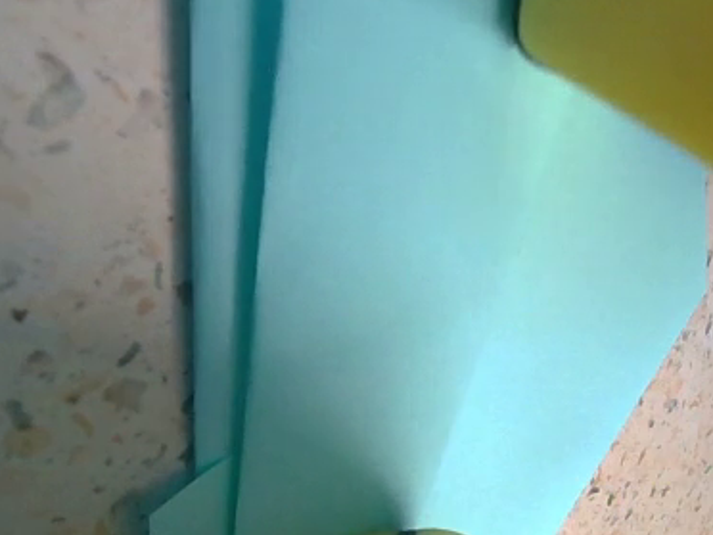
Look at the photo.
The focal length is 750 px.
Prompt: Give the depth of the point at (436, 246) relative to the camera. Measure in centimeters.
Response: approx. 8.2 cm

Prompt: Check: the point at (673, 417) nearer than 25 cm to camera?
Response: yes

Prompt: What's the camera depth reading for the point at (252, 512) in centimeters?
Response: approx. 7.4 cm

Prompt: Tell me which of the point at (434, 263) and the point at (639, 342) is more distant from the lens.
Response: the point at (639, 342)

Prompt: Which has the lower depth value, the point at (242, 353) or the point at (562, 296)?
Response: the point at (242, 353)

Prompt: Please determine how far apart the point at (673, 417) and the point at (562, 296) are. Measure in centimeters.
Response: approx. 6.3 cm

Prompt: Taking depth into account, what's the distance between the point at (242, 353) and the point at (436, 246) in centimeters?
Response: approx. 2.5 cm

